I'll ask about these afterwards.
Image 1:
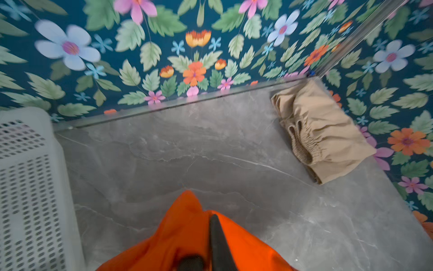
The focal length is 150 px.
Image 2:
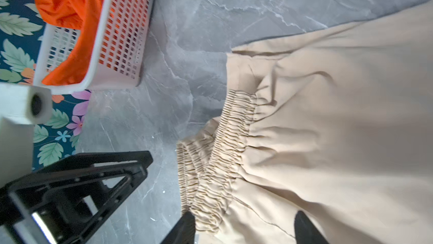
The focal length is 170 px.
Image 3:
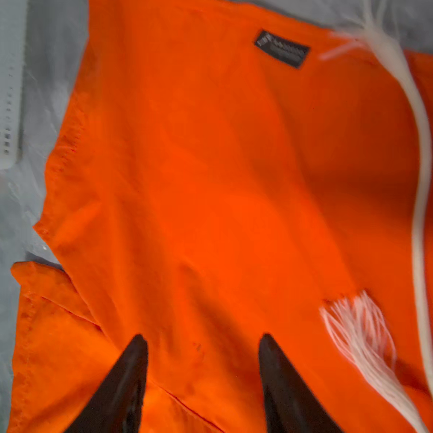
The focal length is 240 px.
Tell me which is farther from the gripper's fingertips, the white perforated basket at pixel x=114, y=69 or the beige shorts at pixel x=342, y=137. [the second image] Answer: the white perforated basket
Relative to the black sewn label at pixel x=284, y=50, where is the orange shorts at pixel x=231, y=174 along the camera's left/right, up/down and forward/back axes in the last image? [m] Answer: 0.036 metres to the left; 0.082 metres down; 0.015 metres forward
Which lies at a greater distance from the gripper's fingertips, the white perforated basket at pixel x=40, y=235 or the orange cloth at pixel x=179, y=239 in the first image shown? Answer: the white perforated basket
